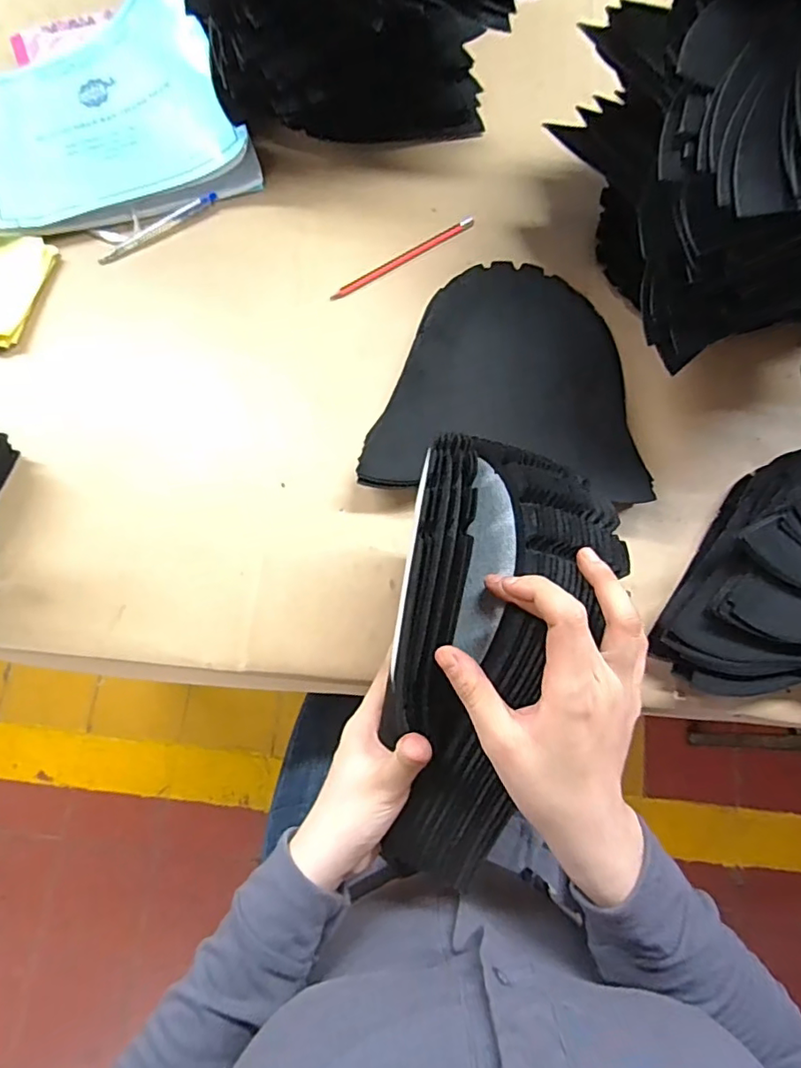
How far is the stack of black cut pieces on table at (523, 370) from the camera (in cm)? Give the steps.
Edges: (357, 476), (651, 476)
True size across the view ≈ 28.0 cm
Size in pixels = 651 − 357 = 294 px
Focal length ≈ 550 px
Depth = focal length × true size ÷ size in pixels = 550 × 28.0 ÷ 294 = 52.4 cm
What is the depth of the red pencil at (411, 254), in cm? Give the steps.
Edges: (330, 299), (473, 220)
True size across the view ≈ 17.0 cm
Size in pixels = √((473 − 330)² + (299 − 220)²) = 163 px
Depth = focal length × true size ÷ size in pixels = 550 × 17.0 ÷ 163 = 57.4 cm
